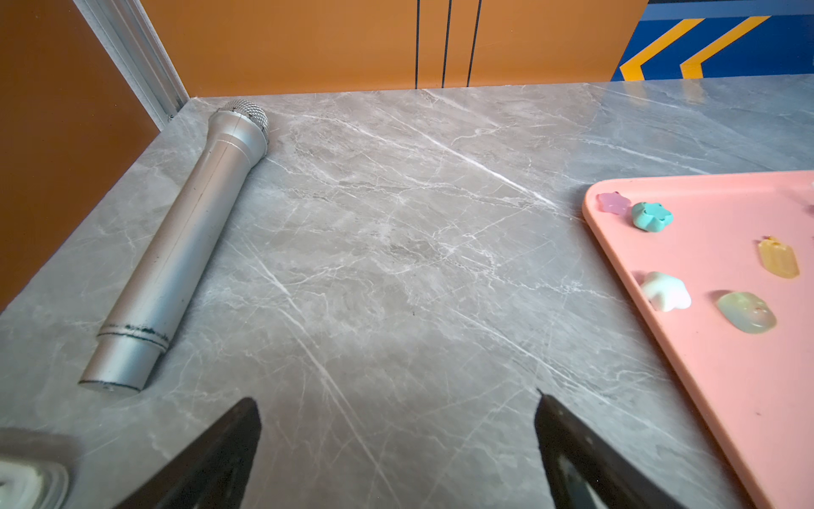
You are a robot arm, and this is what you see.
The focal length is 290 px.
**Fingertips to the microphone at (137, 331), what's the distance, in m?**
0.145

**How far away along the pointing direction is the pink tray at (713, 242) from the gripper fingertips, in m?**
0.119

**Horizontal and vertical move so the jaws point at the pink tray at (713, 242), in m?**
right 0.223; up 0.001

